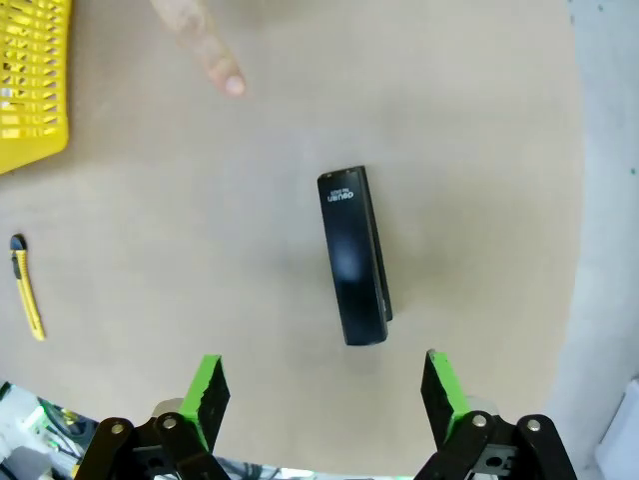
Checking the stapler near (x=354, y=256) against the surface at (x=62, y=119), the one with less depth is the stapler near (x=354, y=256).
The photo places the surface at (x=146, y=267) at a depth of 31.1 cm.
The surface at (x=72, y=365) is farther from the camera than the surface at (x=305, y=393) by 6.6 cm.
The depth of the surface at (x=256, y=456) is 35.3 cm.
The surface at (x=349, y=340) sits 23.0 cm from the camera.
